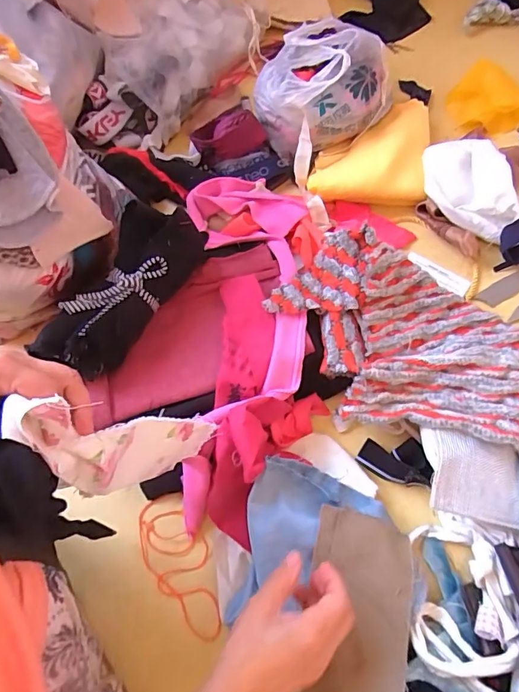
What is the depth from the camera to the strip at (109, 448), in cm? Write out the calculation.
Edges: (1, 407), (210, 438)
Real size parallel to the image plane ≈ 17.5 cm
Size in pixels = √((210 − 1)² + (438 − 407)²) = 211 px
Focal length ≈ 460 px
Distance = focal length × real size / size in pixels = 460 × 17.5 / 211 = 38.2 cm
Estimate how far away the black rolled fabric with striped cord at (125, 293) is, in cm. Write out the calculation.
Edges: (183, 208), (70, 367)
Real size parallel to the image plane ≈ 21.9 cm
Size in pixels = √((183 − 70)² + (367 − 208)²) = 195 px
Distance = focal length × real size / size in pixels = 460 × 21.9 / 195 = 51.7 cm
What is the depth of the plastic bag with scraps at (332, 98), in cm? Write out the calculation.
Edges: (254, 110), (385, 58)
Real size parallel to the image plane ≈ 21.6 cm
Size in pixels = √((385 − 254)² + (110 − 58)²) = 141 px
Distance = focal length × real size / size in pixels = 460 × 21.6 / 141 = 70.5 cm
